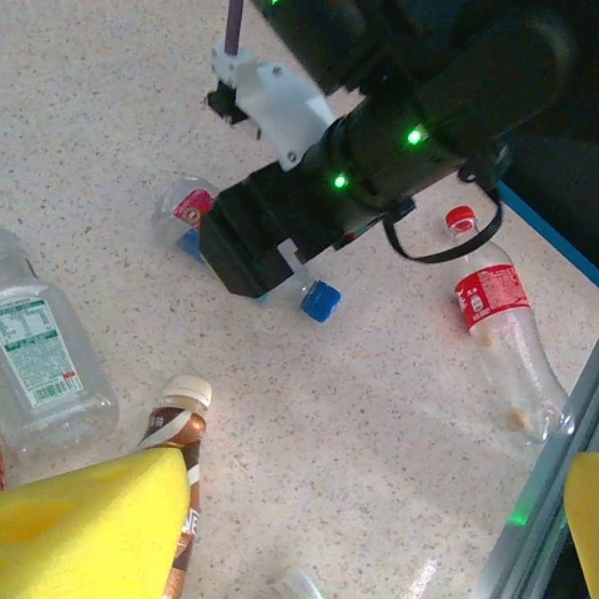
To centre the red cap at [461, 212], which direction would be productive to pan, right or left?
right
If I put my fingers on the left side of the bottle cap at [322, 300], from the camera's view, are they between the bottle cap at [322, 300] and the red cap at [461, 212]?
no
